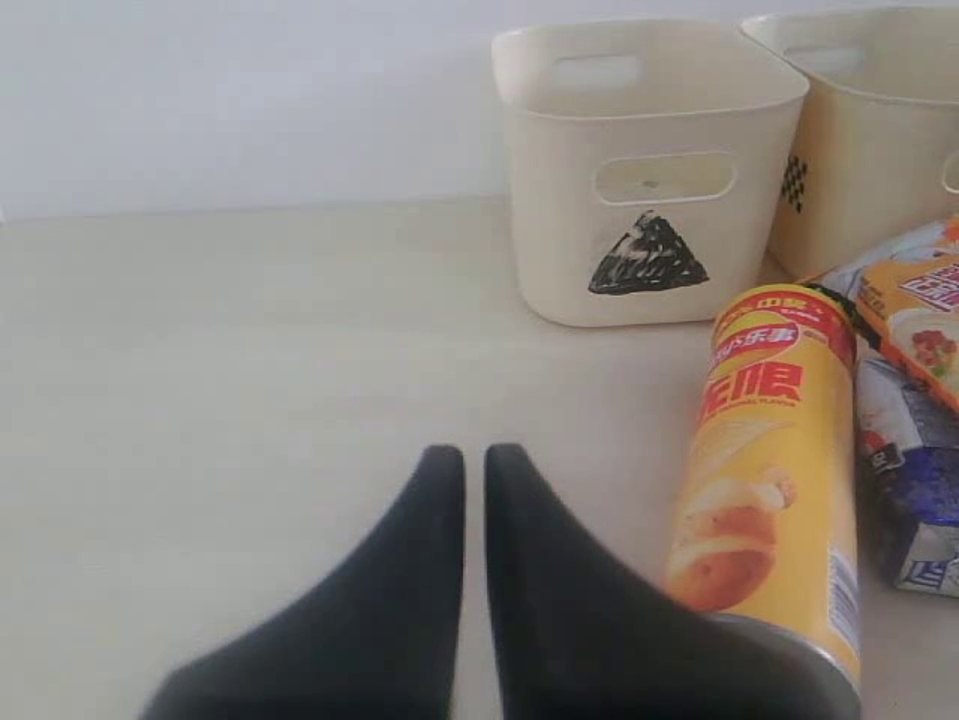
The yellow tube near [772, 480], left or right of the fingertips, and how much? Looks like 4.1 in right.
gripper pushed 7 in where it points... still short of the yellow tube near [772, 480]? no
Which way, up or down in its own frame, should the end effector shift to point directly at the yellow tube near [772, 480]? Shift down.
